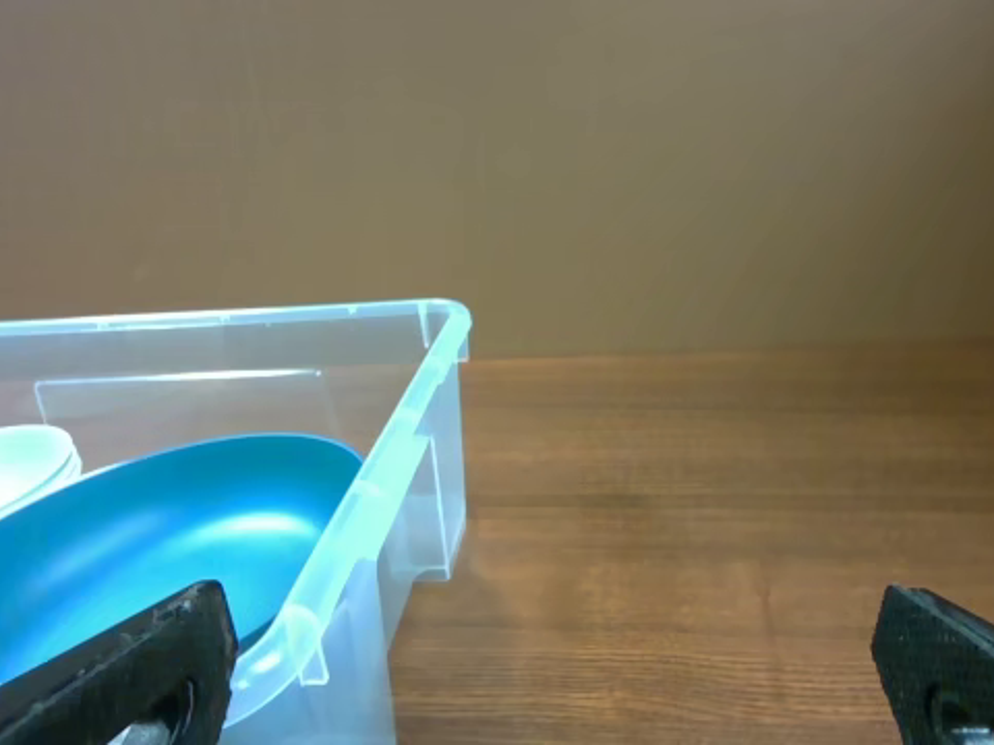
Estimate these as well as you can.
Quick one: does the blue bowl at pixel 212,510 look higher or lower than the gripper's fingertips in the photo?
higher
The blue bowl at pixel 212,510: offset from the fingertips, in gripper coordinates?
20.3 cm to the left, then 15.6 cm down, then 23.5 cm forward
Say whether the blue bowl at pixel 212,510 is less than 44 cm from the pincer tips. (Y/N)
Y
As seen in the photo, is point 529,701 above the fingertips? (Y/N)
N
